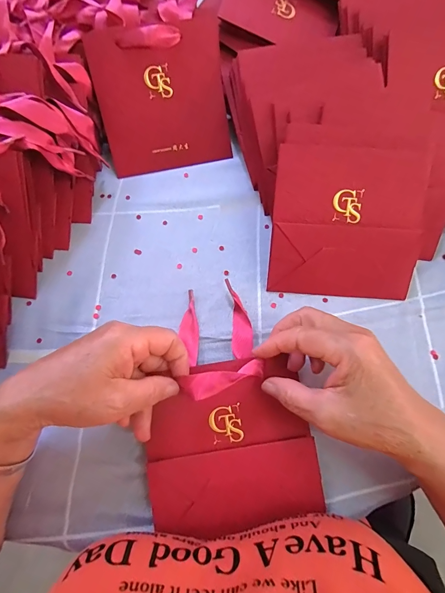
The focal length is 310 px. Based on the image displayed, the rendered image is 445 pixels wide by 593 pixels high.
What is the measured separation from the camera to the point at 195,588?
0.634ft

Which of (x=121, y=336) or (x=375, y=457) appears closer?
(x=121, y=336)

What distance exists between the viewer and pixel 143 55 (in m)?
0.332

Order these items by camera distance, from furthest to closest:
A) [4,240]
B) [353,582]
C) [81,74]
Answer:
[81,74]
[4,240]
[353,582]

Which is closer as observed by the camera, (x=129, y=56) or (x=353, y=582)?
(x=353, y=582)

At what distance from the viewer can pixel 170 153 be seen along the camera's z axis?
0.367m

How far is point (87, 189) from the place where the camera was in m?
0.344

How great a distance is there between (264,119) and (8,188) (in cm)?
25.6

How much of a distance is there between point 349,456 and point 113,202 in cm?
35.2

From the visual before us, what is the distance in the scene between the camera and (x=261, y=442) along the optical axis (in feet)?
0.844

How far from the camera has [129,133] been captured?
1.162 feet

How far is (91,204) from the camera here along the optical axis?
0.351 meters

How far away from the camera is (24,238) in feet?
1.006

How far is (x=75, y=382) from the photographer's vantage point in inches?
7.84

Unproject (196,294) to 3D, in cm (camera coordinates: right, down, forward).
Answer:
(-2.7, -0.3, 31.7)

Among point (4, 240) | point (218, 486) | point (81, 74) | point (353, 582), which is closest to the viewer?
point (353, 582)

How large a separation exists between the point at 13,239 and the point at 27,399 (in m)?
0.178

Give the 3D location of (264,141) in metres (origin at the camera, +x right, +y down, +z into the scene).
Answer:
(0.044, -0.160, 0.320)

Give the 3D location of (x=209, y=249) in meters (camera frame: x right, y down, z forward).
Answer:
(-0.014, -0.051, 0.336)

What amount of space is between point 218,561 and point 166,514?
2.25 inches

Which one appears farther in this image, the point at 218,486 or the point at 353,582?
the point at 218,486

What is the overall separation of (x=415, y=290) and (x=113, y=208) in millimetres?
338

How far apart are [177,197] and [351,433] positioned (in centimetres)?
29.1
